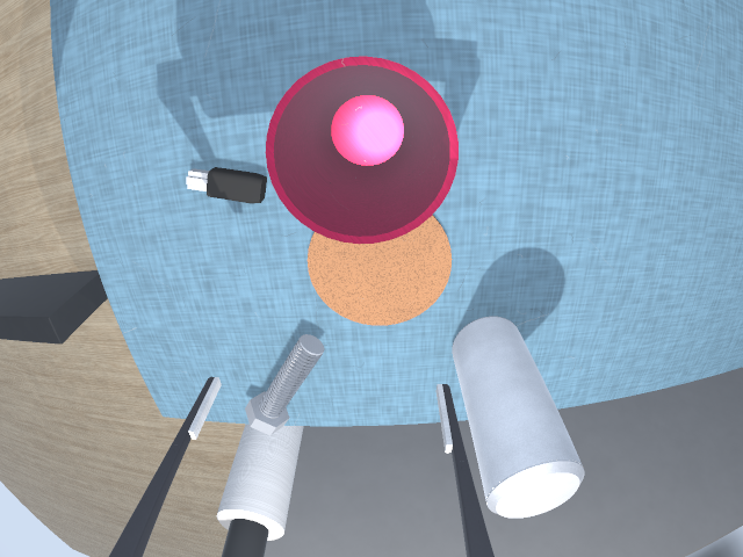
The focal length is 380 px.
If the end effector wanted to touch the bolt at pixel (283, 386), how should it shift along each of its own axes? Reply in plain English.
Move the gripper 0.046 m to the left, 0.080 m down and 0.082 m forward.
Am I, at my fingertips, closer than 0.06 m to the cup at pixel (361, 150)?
no
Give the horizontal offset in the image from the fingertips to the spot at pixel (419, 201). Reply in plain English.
Probably 0.038 m to the right.
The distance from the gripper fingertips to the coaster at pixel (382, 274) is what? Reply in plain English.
Around 0.105 m to the coaster at pixel (382, 274).
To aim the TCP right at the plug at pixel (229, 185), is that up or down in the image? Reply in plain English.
Head up to aim at the plug at pixel (229, 185).
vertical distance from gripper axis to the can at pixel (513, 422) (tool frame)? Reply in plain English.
0.033 m down relative to the gripper axis.
